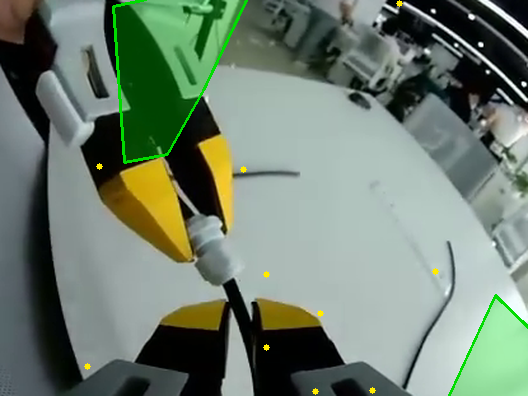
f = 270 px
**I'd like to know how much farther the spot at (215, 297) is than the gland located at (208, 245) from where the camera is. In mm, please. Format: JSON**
{"value_mm": 160}

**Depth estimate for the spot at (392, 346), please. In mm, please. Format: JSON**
{"value_mm": 320}

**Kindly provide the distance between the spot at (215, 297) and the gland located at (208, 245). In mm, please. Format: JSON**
{"value_mm": 184}

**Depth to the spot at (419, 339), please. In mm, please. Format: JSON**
{"value_mm": 346}

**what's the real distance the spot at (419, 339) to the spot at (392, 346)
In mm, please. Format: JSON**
{"value_mm": 75}

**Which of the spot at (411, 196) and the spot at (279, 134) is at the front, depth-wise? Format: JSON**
{"value": "spot at (279, 134)"}

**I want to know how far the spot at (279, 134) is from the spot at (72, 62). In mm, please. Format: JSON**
{"value_mm": 480}

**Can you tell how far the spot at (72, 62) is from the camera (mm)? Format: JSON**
{"value_mm": 72}

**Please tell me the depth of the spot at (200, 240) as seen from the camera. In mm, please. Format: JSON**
{"value_mm": 113}

